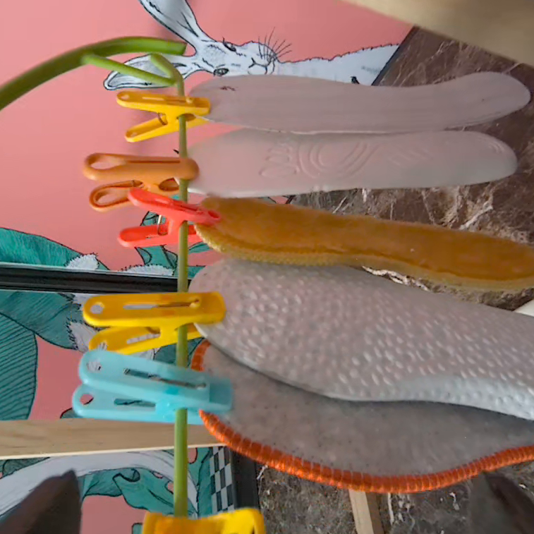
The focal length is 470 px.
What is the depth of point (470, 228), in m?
0.397
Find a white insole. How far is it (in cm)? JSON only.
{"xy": [338, 331], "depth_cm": 20.9}
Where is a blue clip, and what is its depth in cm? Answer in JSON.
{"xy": [131, 386], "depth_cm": 16.2}
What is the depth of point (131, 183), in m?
0.244
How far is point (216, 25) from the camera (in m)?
0.509
